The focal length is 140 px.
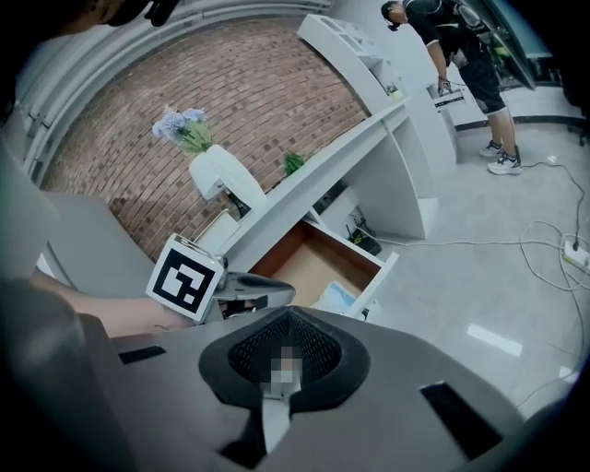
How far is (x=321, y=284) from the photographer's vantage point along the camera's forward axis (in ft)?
1.27

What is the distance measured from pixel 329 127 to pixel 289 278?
1161 millimetres

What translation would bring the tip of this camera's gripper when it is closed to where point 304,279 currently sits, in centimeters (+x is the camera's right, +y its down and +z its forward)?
(4.0, 8.3, 31.4)

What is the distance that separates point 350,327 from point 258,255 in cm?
29.7

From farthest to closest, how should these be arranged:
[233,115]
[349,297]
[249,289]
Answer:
1. [233,115]
2. [349,297]
3. [249,289]

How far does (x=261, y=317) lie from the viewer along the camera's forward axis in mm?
86

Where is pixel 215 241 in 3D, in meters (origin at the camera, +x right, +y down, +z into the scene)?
(-0.156, 0.010, 0.255)

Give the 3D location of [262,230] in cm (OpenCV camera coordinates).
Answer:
(-7.6, -1.2, 32.9)

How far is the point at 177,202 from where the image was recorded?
66.0 cm

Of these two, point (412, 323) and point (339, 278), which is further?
point (412, 323)

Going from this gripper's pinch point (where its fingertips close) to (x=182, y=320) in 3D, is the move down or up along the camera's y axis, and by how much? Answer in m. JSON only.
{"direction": "down", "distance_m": 0.040}

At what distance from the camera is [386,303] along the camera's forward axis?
23.76 inches

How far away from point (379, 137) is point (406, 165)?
0.19 metres

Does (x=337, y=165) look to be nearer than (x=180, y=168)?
Yes

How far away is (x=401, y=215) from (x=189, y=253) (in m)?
0.97

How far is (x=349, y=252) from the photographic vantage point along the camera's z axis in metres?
0.33

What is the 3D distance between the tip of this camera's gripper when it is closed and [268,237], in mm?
245

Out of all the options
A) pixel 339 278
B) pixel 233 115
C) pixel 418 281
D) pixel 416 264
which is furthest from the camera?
pixel 233 115

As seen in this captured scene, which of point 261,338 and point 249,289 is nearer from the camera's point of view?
point 261,338

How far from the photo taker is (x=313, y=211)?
1.222 feet

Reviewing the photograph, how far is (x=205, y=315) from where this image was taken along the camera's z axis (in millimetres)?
121

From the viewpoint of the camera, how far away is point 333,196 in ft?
3.34

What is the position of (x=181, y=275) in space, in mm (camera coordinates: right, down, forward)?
(-106, 37, 108)

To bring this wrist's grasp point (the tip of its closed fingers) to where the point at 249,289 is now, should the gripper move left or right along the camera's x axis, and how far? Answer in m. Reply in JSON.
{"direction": "left", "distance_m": 0.051}

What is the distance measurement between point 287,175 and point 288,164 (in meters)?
0.06

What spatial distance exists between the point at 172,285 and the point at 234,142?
2.994 feet

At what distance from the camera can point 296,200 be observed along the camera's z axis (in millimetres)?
352
